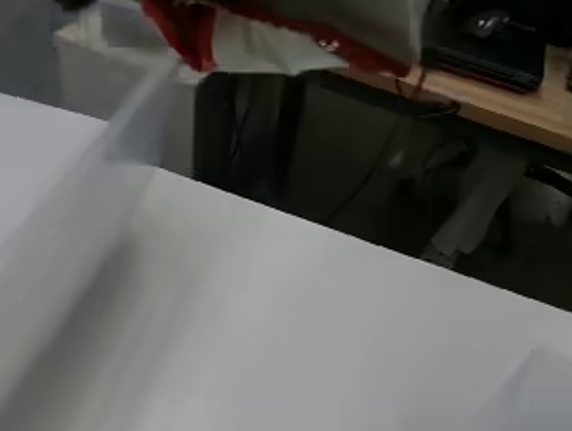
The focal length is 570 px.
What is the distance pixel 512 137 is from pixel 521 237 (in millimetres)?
861

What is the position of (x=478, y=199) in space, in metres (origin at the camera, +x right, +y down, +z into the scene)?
(0.455, -0.038, 1.355)

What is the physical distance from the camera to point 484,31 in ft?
3.48

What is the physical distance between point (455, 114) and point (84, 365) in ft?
2.50

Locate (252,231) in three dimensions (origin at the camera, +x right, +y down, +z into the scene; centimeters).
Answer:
(-3.5, 1.6, 58.6)

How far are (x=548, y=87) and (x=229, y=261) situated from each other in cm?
77.1

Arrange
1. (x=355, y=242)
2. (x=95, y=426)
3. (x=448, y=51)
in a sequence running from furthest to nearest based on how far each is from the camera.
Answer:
1. (x=448, y=51)
2. (x=355, y=242)
3. (x=95, y=426)

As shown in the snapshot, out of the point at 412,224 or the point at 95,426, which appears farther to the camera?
the point at 412,224

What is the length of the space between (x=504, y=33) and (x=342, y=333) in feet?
2.65

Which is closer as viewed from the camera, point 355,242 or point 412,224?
point 355,242

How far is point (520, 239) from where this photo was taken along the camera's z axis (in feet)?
5.72

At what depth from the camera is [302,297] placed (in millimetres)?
536

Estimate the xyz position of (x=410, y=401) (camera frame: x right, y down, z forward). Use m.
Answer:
(0.103, 0.154, 0.476)

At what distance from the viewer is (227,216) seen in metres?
0.60

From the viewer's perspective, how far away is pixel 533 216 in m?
1.83

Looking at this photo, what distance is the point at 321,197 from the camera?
5.687 ft

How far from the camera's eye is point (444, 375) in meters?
0.50

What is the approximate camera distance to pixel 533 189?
1.92 meters

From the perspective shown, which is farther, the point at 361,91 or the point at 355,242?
the point at 361,91

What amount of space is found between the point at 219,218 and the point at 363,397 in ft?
0.76

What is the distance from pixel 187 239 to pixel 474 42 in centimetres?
73.9

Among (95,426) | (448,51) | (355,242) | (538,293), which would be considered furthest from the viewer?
(538,293)

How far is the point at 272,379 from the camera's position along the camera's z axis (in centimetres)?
47.4
